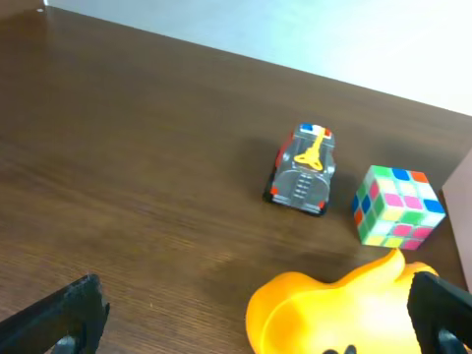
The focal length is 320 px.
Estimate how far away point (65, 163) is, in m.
0.323
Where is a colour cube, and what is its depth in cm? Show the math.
Pixel: (398, 210)
Opposite edges: (352, 202), (445, 214)
Span in the image = √((445 − 352)² + (214 − 202)²) = 94 px
Physical span ≈ 8.6 cm
Distance from the camera = focal length × physical span / span in the image = 320 × 8.6 / 94 = 29.3 cm
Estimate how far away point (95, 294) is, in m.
0.090
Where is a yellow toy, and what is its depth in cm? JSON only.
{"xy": [311, 318], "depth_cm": 18.7}
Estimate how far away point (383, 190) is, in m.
0.289
